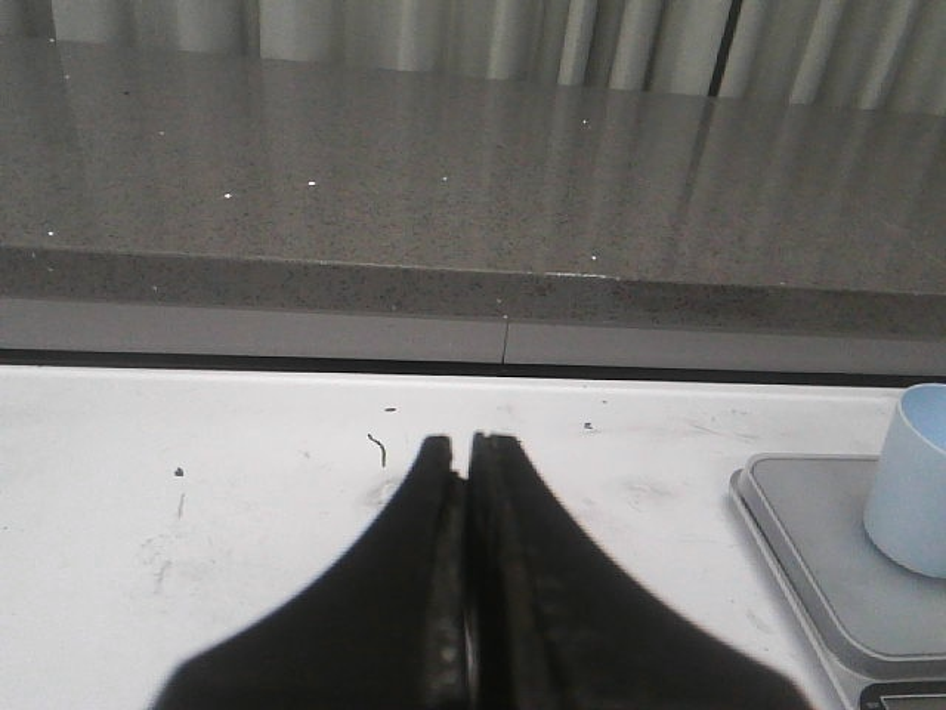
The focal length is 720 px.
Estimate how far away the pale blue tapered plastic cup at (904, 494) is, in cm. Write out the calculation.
Actual size ≈ 9.5 cm
Edges: (904, 389), (904, 567)
Apparent size = 567 - 389 = 178 px
Depth = focal length × actual size / apparent size = 720 × 9.5 / 178 = 38.4 cm
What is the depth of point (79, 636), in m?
0.354
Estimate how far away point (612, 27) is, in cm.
106.7
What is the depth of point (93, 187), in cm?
58.6
